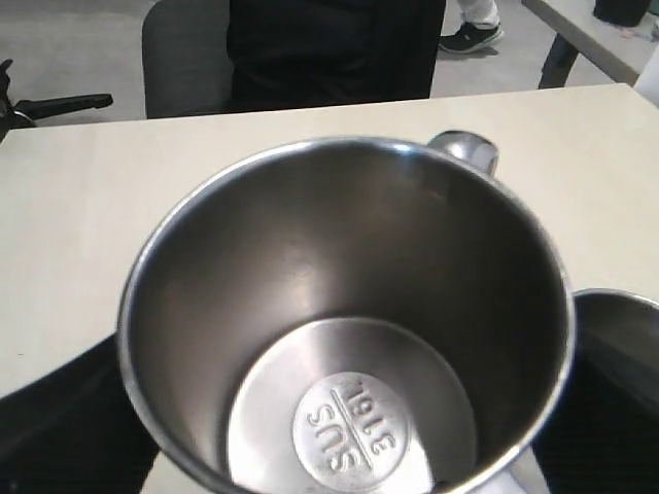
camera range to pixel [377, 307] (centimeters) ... 14.6
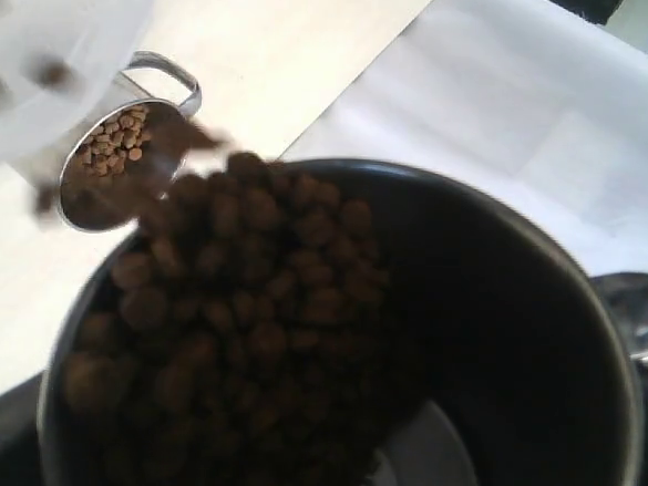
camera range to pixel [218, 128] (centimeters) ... 49.4
